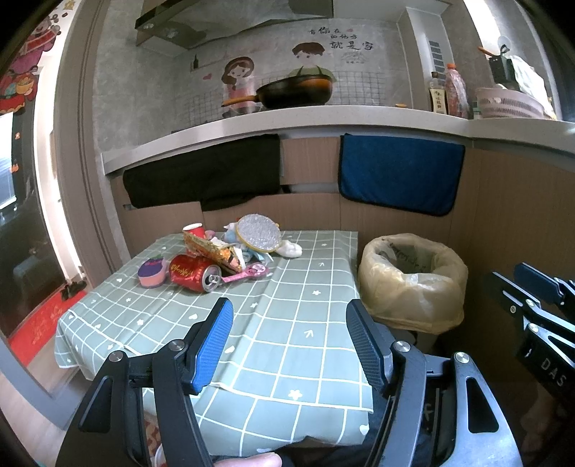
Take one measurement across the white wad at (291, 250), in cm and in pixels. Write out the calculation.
Real size ≈ 5.6 cm
Edges: (278, 246), (301, 254)
Apparent size = √((301 - 278)² + (254 - 246)²) = 24 px
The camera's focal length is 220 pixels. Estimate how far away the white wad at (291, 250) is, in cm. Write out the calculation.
Distance from the camera = focal length · real size / apparent size = 220 · 5.6 / 24 = 51.3 cm
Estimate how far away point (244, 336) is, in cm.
28.3
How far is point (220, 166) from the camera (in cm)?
60.4
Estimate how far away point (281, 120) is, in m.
0.51
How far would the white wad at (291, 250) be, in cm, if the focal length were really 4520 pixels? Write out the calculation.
Distance from the camera = focal length · real size / apparent size = 4520 · 5.6 / 24 = 1054.7 cm
